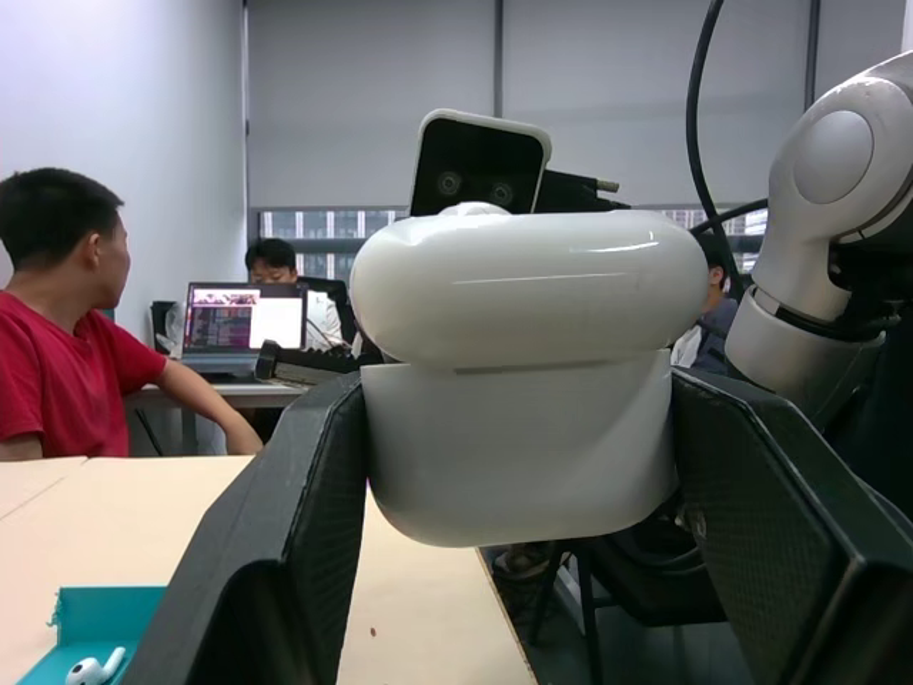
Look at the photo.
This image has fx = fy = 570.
[request] What gripper opening do I need for the case near [521, 377]?
[reply] 4.9 centimeters
[request] what depth is the case near [521, 377] at
[reply] 8.6 centimeters
